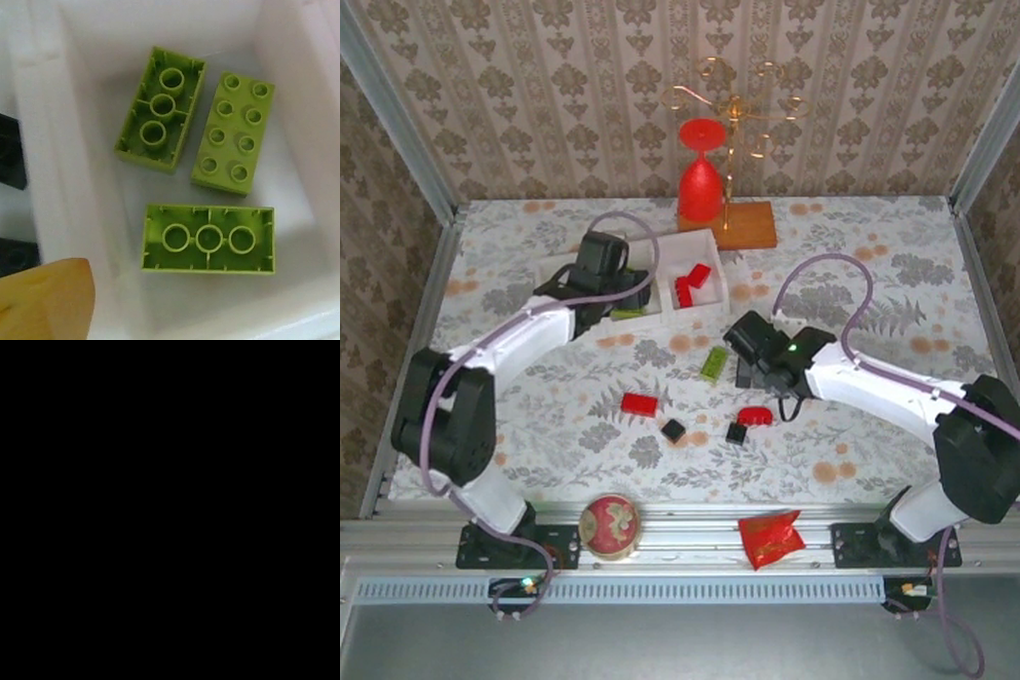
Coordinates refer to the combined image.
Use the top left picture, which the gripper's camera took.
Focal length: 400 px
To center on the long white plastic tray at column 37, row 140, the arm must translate left.
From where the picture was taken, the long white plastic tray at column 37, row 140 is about 6 inches away.
